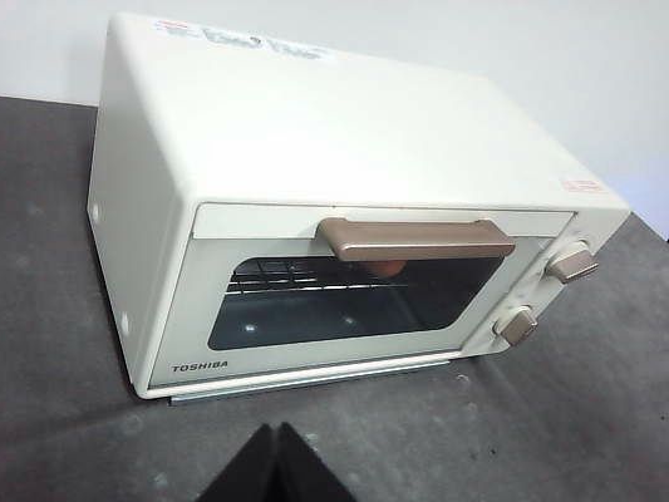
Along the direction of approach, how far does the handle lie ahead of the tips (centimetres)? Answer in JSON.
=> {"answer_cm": 22.3}
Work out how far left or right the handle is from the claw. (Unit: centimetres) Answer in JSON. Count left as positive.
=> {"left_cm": -8.1}
